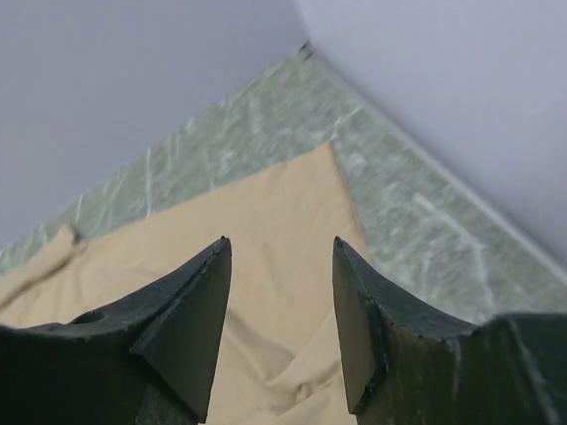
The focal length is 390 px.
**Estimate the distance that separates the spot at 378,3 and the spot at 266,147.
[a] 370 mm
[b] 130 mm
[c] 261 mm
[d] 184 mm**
c

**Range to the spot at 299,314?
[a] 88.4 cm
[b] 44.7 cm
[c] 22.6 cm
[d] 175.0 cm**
b

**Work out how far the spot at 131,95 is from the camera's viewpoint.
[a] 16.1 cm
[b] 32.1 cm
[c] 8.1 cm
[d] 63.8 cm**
d

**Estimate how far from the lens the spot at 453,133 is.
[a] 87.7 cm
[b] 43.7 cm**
b

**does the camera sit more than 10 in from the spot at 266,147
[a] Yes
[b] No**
a

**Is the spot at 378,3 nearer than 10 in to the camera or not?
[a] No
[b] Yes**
a

